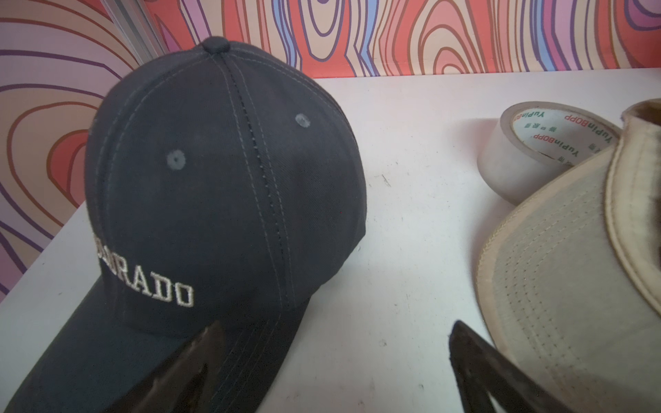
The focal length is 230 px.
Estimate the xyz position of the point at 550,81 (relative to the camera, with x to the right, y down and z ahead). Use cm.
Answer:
(32.3, -16.9, 34.1)

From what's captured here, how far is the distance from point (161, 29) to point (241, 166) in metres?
0.400

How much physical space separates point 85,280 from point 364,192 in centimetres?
23.1

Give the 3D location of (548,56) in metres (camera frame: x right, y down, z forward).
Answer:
(0.353, -0.223, 0.375)

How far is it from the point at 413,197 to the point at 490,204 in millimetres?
69

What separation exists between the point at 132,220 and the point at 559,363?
236mm

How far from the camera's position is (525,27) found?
1.142 ft

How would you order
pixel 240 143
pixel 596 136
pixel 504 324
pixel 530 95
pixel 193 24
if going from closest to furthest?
1. pixel 240 143
2. pixel 504 324
3. pixel 596 136
4. pixel 530 95
5. pixel 193 24

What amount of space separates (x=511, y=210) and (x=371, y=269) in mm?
141

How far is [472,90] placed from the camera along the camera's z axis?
0.336m

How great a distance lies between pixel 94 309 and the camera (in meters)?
0.157

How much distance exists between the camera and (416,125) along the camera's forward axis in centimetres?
28.9

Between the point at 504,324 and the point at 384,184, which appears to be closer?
the point at 504,324

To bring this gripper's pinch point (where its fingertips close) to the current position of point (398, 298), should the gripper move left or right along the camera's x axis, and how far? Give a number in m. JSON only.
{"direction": "right", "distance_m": 0.048}

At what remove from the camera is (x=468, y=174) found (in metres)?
0.235

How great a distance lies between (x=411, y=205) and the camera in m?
0.215

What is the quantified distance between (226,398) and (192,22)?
44.1 cm

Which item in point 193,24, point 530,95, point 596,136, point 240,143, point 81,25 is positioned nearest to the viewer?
point 240,143

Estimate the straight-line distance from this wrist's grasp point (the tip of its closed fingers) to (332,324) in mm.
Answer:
70

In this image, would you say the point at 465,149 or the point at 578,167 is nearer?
the point at 578,167

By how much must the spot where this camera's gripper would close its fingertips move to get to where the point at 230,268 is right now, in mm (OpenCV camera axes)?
(-49, -21, 16)

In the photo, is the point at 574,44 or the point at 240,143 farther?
the point at 574,44

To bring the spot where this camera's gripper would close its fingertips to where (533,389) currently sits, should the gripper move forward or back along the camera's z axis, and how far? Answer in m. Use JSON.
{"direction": "back", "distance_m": 0.034}

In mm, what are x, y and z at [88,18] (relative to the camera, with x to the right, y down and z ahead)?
(-291, -207, 277)

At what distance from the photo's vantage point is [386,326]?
158 mm

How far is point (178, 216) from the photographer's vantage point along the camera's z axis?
0.336 ft

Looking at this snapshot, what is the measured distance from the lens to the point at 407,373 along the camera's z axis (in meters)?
0.142
